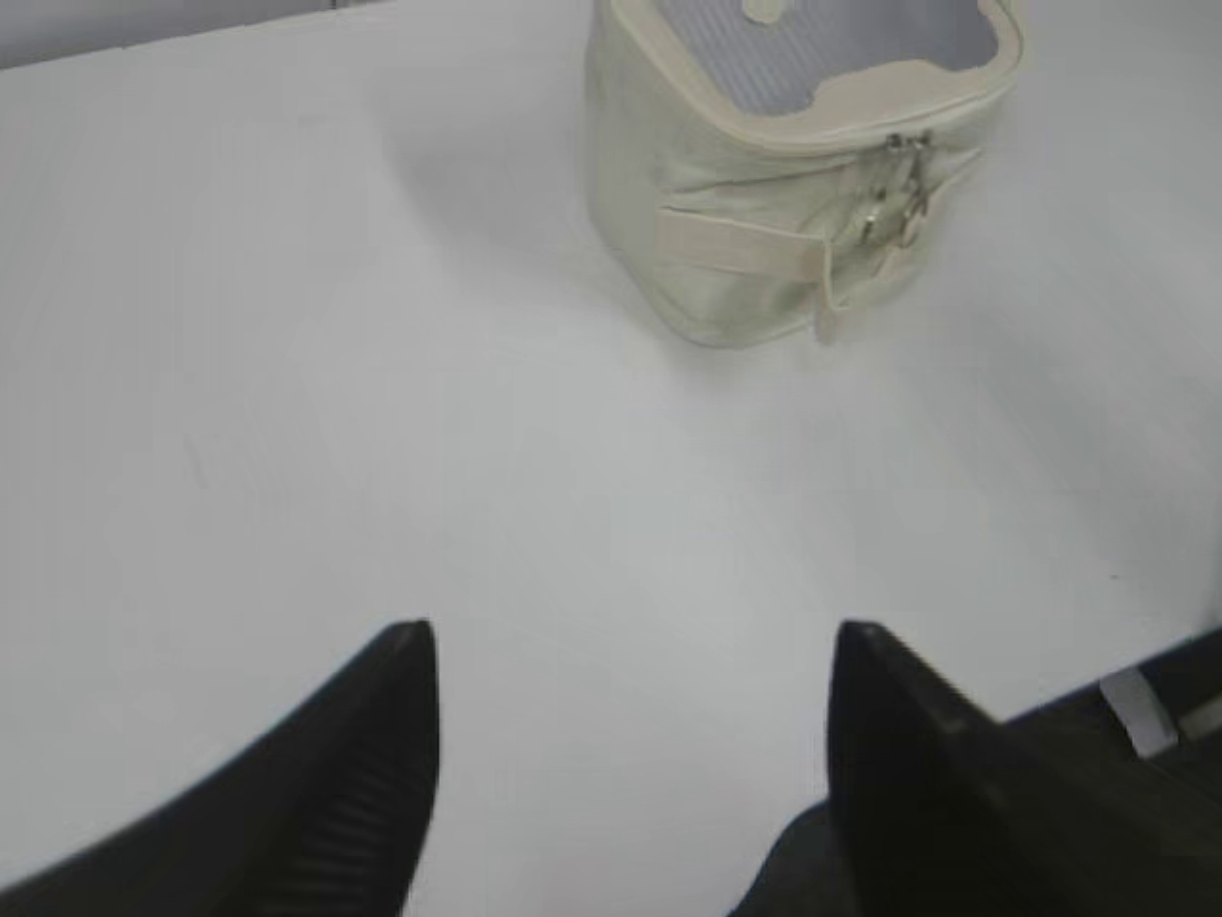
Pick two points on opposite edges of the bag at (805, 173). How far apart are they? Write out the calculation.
True size ≈ 18.9 cm
Opposite edges: (587, 173), (965, 173)
Size in pixels = 965 - 587 = 378 px
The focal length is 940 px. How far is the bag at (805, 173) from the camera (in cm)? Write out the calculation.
Depth = focal length * true size / size in pixels = 940 * 18.9 / 378 = 47.0 cm
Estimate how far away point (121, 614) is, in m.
0.411
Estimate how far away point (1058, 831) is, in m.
0.074
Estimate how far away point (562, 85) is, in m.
0.594
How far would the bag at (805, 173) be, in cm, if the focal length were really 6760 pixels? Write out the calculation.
Depth = focal length * true size / size in pixels = 6760 * 18.9 / 378 = 338.0 cm
